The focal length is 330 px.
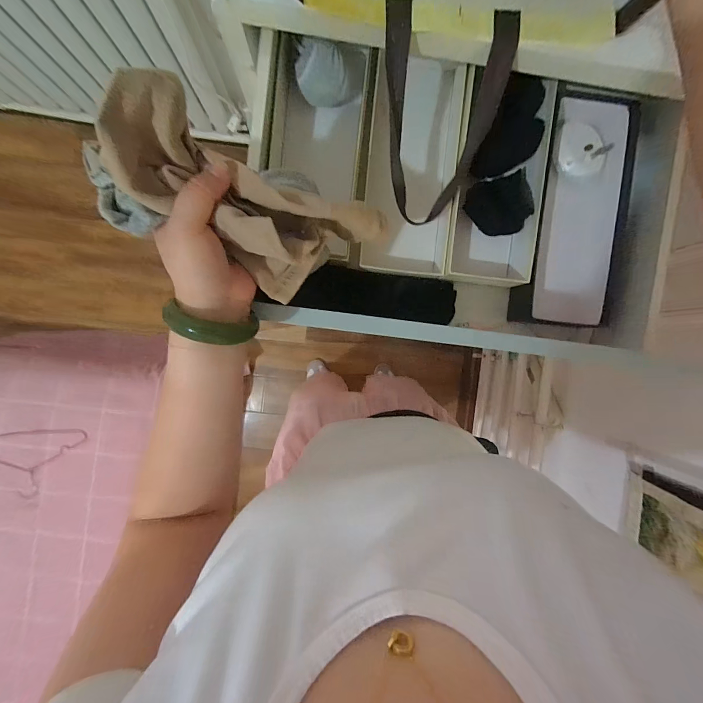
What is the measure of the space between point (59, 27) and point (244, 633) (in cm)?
122.2

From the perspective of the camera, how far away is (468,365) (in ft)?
4.255

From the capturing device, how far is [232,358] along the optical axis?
0.965 ft

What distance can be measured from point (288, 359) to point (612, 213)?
3.565 feet

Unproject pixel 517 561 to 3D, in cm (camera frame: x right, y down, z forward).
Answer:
(8.2, 10.4, 16.4)

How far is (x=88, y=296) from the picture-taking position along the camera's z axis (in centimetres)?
135.5

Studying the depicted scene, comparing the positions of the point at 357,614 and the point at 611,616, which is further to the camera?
the point at 357,614

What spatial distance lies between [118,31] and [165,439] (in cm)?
99.7

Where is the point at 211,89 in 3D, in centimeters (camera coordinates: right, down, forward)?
(-34.2, -63.9, 81.0)

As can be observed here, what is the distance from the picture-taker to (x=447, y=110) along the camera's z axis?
16.60 inches

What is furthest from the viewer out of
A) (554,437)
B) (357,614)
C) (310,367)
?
(310,367)

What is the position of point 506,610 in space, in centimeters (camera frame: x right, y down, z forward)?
(7.0, 11.7, 14.9)

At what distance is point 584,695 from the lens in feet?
0.392

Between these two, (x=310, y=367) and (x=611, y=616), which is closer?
(x=611, y=616)

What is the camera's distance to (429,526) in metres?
0.193

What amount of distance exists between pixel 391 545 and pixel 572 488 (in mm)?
723

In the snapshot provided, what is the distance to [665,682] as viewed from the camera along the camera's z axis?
0.382 ft

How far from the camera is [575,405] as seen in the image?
0.757m

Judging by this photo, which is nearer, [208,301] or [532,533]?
[532,533]

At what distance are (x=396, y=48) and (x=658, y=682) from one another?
44.3 cm

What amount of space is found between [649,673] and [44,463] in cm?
122.1

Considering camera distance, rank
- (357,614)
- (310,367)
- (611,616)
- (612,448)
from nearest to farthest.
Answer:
1. (611,616)
2. (357,614)
3. (612,448)
4. (310,367)

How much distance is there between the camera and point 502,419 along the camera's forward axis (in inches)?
39.96
